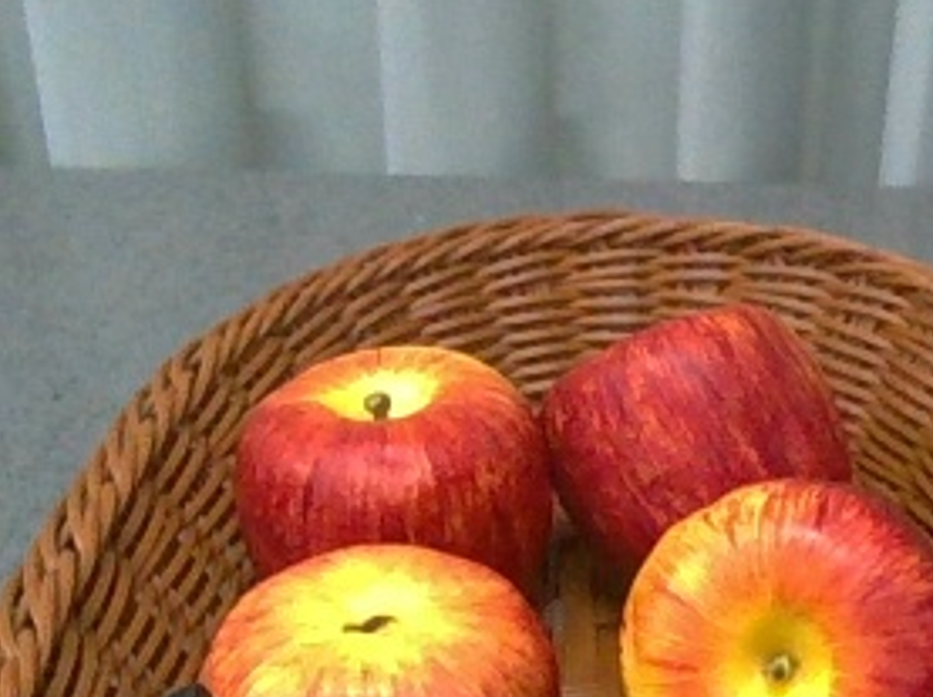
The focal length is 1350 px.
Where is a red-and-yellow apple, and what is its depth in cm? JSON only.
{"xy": [389, 446], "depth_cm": 28.5}
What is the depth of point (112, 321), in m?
0.501
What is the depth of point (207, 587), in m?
0.308
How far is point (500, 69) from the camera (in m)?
0.638
